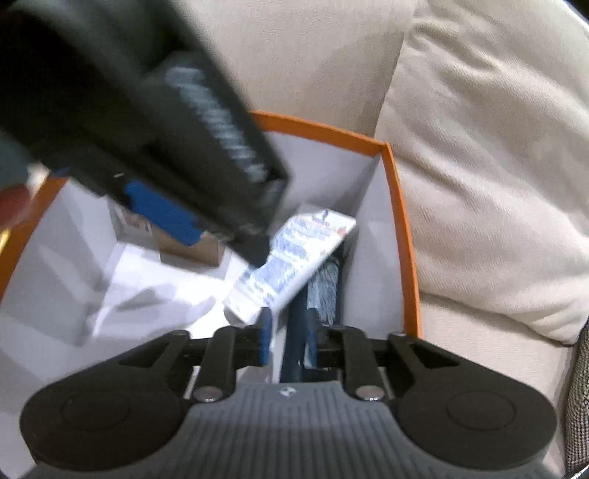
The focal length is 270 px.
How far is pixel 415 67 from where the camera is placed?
18.4 centimetres

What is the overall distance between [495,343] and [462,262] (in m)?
0.11

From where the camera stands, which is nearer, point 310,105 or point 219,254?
point 219,254

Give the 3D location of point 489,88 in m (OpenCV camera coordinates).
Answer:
(0.170, -0.139, 0.156)

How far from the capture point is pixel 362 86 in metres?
0.27

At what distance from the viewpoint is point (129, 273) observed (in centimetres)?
22.1

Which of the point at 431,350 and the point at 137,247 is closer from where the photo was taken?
the point at 431,350

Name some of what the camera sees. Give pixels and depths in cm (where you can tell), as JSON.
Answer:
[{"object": "dark blue tube", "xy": [327, 290], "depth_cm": 21.1}, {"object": "Vaseline tube", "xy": [290, 265]}]

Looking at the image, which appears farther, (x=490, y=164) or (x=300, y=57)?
(x=300, y=57)

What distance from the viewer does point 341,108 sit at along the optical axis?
0.29 meters

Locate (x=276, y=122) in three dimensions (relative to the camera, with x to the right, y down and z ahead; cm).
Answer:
(-1.0, -9.9, 19.4)

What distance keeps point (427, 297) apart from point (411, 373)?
228mm

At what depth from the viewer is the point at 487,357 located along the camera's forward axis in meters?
0.22

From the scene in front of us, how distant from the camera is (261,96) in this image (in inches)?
11.62

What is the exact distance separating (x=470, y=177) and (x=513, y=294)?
0.450ft

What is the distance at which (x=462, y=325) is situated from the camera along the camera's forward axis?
0.24m

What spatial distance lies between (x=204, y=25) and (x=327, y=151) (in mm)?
244

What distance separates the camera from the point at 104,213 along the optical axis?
20.7 centimetres
